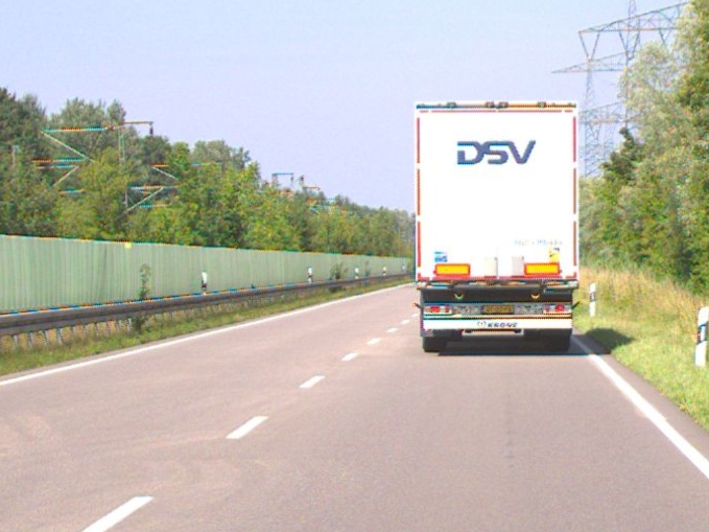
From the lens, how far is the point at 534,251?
55108 millimetres

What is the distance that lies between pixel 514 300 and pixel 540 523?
35019 mm

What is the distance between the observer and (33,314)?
52616 millimetres

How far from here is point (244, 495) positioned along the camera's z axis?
75.6 ft

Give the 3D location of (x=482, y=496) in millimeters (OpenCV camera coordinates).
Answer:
(822, 1466, 22857)

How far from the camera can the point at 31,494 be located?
23165 mm

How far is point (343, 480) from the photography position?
80.4 feet

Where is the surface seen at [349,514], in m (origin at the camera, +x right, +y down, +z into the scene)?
(-0.03, 1.46, 21.16)

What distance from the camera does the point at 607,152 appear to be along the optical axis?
55.2 meters

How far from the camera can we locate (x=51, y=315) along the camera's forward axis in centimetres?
5511

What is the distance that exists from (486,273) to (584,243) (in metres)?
1.59

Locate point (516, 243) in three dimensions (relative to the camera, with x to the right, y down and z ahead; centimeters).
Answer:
(250, -35, 5550)

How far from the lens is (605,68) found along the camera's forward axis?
54976mm

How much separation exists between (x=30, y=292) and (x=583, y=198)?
8.58m

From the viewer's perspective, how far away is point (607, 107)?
55.2 m
